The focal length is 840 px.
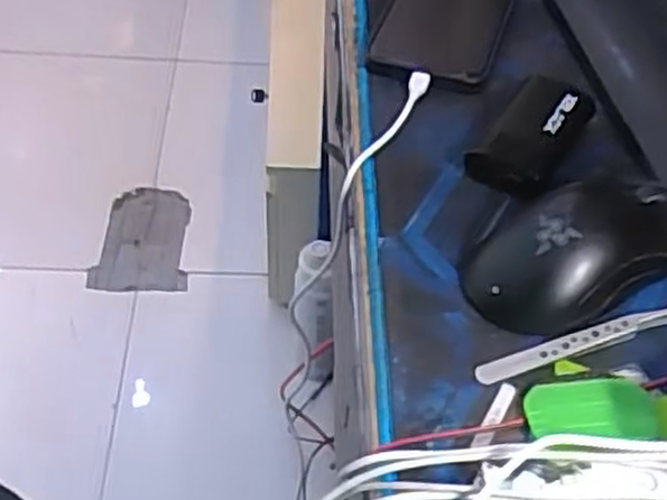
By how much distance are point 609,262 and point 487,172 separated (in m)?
0.097

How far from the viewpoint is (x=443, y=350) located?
1.325 feet

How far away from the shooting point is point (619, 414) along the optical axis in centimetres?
37.0

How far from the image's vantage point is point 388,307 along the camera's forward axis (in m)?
0.426

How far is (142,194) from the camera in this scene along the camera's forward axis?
1.690 meters

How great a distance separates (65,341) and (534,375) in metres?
1.486

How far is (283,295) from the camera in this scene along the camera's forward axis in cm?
144.1

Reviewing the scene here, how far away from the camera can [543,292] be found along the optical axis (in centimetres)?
41.3

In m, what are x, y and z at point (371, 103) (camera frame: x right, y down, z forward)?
(0.025, -0.090, 0.543)

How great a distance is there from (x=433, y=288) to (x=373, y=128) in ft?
0.438

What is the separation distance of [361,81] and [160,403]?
120.3 centimetres

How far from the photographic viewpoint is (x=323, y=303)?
1217mm

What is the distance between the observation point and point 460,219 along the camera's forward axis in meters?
0.460

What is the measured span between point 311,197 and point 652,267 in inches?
34.61

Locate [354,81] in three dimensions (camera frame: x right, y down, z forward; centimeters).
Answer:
(1.5, -10.7, 56.1)

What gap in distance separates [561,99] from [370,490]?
0.267 meters

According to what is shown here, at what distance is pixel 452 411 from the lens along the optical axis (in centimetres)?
37.8

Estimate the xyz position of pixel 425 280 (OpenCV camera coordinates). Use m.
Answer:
(0.048, 0.017, 0.435)
